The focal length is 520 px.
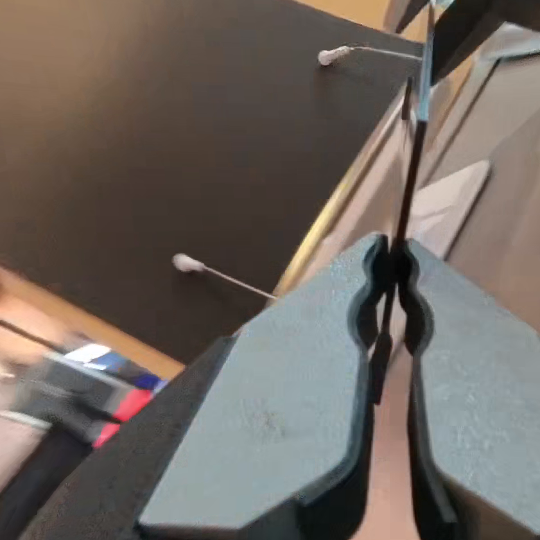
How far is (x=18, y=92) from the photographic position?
0.48 metres

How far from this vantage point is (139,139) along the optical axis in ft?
1.38

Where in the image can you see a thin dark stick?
(415,170)

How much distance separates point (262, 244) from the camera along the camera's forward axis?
352 millimetres

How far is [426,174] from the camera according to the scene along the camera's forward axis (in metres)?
0.58

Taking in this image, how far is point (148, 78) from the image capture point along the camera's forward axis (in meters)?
0.44

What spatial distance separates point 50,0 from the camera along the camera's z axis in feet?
1.74

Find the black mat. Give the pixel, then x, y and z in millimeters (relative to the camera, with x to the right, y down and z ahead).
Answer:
(97,101), at (-122, -130, 449)

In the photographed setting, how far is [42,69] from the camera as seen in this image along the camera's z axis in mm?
490

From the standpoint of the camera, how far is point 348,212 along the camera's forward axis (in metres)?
0.33
